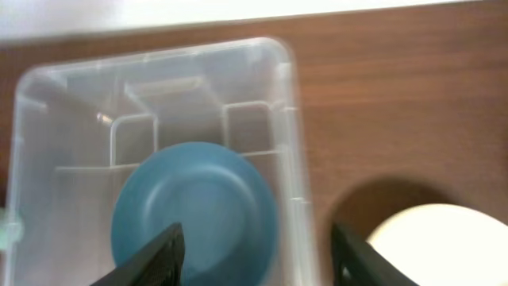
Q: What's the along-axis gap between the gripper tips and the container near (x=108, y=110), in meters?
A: I'd say 0.277m.
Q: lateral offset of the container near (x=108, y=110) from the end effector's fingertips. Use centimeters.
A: Something like 20.6cm left.
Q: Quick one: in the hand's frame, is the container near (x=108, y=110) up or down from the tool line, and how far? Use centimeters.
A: It's 3.9cm down in the gripper's frame.
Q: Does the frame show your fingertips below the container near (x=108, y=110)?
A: Yes.
